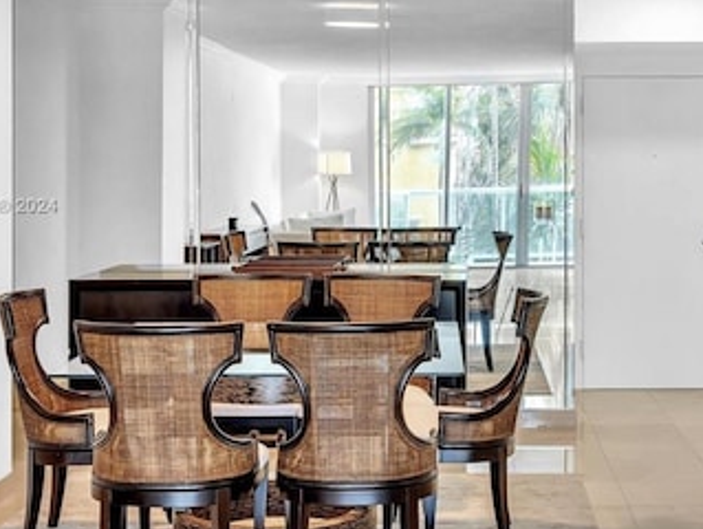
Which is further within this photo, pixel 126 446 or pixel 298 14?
pixel 298 14

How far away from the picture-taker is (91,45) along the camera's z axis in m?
6.52

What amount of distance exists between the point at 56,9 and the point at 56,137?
2.22 feet

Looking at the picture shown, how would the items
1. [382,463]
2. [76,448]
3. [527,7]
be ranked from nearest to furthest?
[382,463] → [76,448] → [527,7]

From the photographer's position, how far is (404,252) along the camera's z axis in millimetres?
6518

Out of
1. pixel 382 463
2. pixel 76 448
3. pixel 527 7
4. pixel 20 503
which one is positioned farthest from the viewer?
pixel 527 7

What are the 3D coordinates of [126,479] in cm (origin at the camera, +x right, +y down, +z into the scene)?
(-67, 64, 379)

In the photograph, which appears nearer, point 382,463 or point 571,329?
point 382,463

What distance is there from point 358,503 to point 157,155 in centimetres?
320

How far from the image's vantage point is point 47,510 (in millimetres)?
5353

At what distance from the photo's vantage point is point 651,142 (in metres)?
7.68

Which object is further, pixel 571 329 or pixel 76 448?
pixel 571 329

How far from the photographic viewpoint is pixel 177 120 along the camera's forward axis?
6.42 m

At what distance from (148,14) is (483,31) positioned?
177 centimetres

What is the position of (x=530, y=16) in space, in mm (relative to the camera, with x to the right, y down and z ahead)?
(957, -1334, 6422)

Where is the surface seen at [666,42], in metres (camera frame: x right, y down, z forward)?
(1.81, -1.28, 6.81)

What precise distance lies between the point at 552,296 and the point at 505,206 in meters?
0.55

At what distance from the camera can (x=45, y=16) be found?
6611 mm

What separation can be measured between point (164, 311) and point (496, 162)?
1.92 m

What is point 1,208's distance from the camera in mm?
5257

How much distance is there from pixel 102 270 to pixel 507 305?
2.17 m

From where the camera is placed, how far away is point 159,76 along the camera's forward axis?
6442mm

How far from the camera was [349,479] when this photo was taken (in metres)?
3.73
